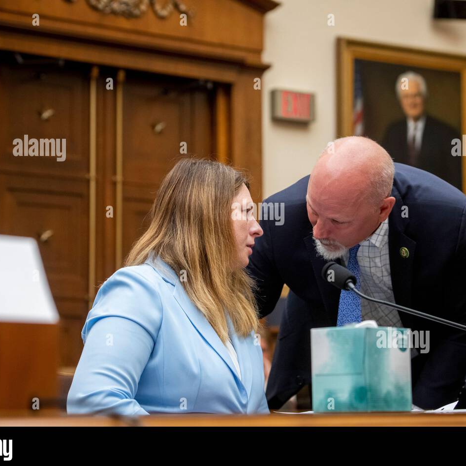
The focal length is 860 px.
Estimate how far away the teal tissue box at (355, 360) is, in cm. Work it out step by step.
Edges: (311, 366), (411, 366)
Actual size ≈ 19.4 cm
Apparent size = 411 - 311 = 100 px
Distance = focal length · actual size / apparent size = 860 · 19.4 / 100 = 166.8 cm
